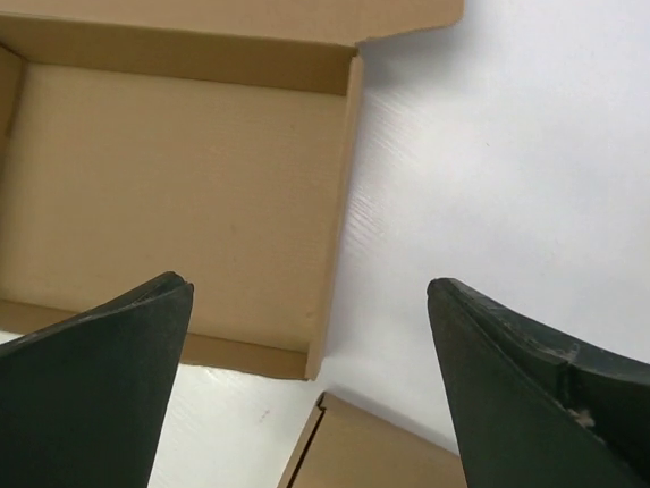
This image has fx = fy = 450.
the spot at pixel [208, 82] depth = 31 centimeters
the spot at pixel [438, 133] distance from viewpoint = 30 centimeters
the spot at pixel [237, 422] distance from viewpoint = 30 centimeters
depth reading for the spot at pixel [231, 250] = 30 centimeters
